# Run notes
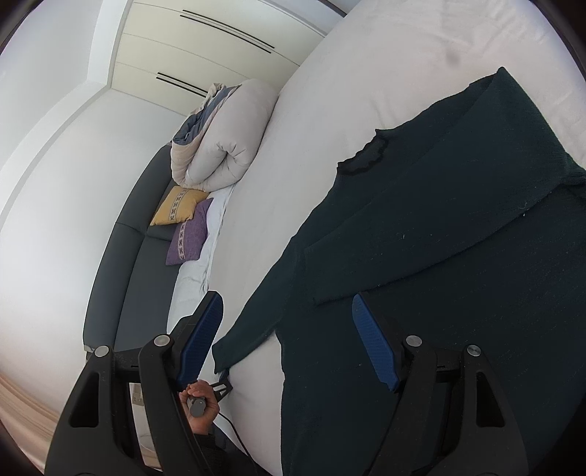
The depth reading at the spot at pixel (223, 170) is 1.295 m.
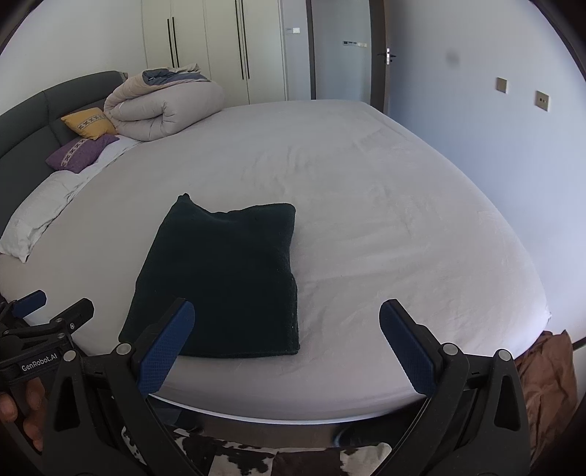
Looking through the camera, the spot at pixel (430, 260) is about 0.316 m away.
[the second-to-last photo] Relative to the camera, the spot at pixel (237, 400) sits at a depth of 0.523 m.
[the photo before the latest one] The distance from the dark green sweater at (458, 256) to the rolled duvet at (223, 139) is 1.148 m.
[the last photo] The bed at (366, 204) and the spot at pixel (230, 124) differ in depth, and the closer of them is the bed at (366, 204).
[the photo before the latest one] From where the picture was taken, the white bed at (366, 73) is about 0.502 m away.
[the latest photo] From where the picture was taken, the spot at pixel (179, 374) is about 0.226 m away.
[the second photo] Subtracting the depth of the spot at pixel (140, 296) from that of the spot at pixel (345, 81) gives 2.656 m.
